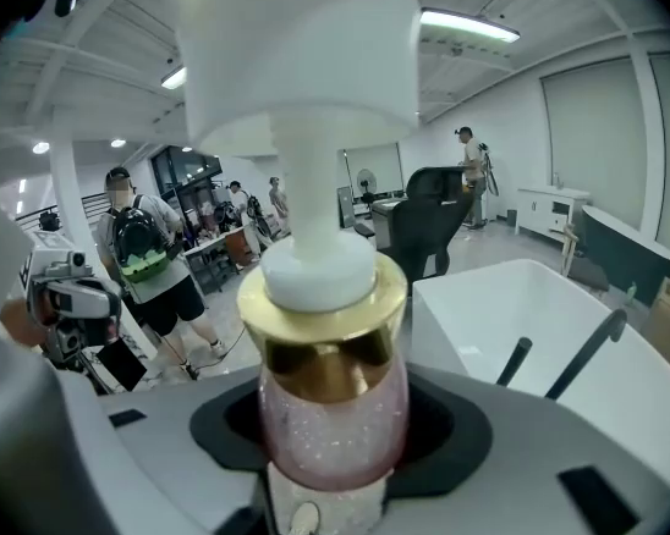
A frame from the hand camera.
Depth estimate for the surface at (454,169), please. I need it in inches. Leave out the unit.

26.5

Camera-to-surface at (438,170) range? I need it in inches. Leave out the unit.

27.3

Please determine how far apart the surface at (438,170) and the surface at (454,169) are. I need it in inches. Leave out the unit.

2.9

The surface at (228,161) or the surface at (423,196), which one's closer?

surface at (423,196)

